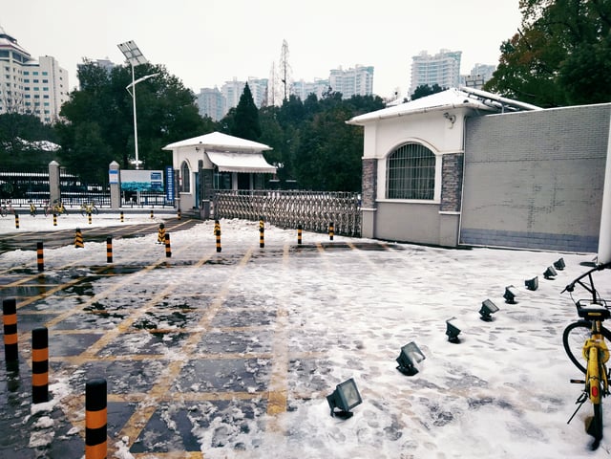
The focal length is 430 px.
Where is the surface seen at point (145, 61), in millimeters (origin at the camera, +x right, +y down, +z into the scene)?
(-12539, -13137, 33594)

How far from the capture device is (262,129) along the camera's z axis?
5441 cm

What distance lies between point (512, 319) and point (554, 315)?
2.77ft

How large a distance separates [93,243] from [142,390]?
1280cm

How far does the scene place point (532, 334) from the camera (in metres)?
6.38

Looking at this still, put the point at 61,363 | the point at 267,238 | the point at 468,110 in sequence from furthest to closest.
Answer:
the point at 267,238 > the point at 468,110 > the point at 61,363

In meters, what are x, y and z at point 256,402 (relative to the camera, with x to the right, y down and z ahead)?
(-0.52, 1.82, 4.52)

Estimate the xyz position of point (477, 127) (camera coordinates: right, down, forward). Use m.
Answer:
(5.62, -3.31, 13.96)

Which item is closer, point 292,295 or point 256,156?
point 292,295

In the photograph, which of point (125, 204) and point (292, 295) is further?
point (125, 204)

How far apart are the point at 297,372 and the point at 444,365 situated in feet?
6.06

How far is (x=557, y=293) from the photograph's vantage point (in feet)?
28.6

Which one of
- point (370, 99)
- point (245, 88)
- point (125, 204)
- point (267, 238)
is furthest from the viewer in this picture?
point (370, 99)

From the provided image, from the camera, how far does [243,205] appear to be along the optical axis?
24.0 metres

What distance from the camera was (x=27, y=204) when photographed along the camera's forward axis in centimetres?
3491

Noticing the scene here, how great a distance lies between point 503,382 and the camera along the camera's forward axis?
4891 mm

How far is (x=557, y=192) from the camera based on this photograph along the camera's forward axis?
12.7 meters

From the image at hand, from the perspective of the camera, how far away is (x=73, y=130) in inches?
1703

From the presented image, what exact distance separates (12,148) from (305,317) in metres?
62.2

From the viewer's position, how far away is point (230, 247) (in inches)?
607

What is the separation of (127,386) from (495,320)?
5604mm

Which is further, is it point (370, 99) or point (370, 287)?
point (370, 99)

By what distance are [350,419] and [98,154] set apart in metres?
44.1
